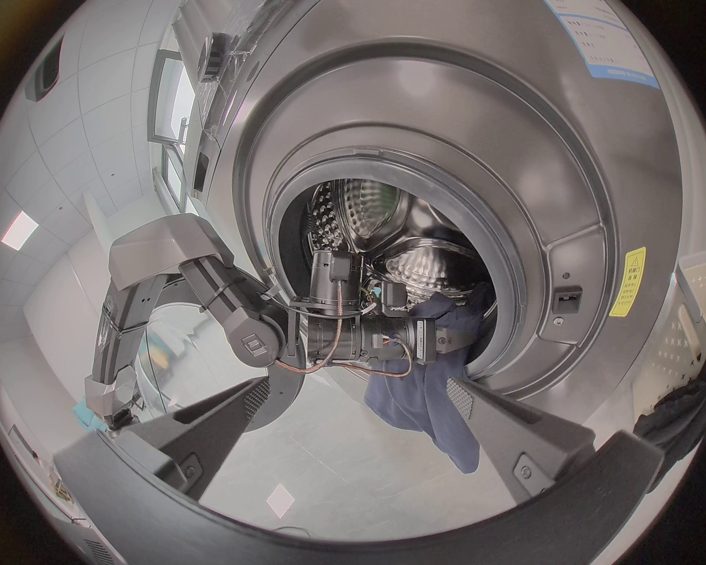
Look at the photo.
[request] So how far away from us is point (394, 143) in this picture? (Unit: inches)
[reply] Around 4.1 in.
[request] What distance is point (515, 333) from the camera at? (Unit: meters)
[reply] Around 0.130 m.
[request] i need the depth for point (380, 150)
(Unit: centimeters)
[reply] Around 10.9 cm.
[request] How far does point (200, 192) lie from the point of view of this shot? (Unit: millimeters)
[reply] Around 281 mm.
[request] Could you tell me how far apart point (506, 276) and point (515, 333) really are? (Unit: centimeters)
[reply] Around 6.0 cm.
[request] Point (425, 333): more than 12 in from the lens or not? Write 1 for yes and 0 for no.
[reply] 0
